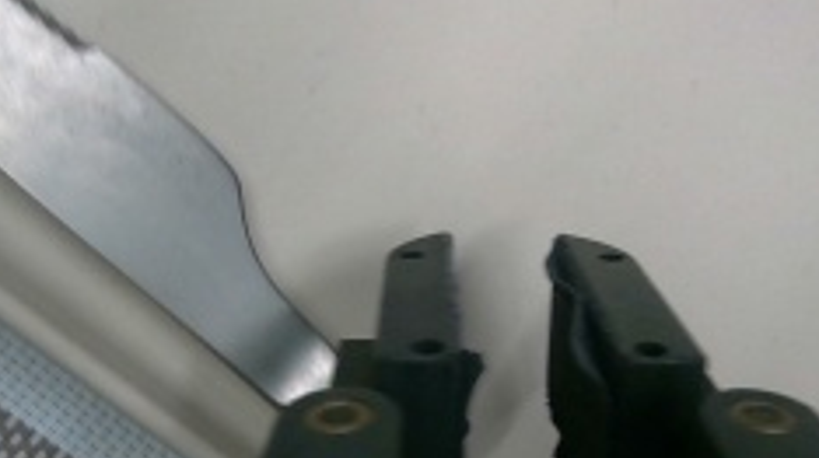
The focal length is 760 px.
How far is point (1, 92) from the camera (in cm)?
9.8
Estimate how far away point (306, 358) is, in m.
0.11
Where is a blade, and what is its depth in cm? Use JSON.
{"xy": [89, 141], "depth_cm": 10.1}
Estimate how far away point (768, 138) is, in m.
0.13
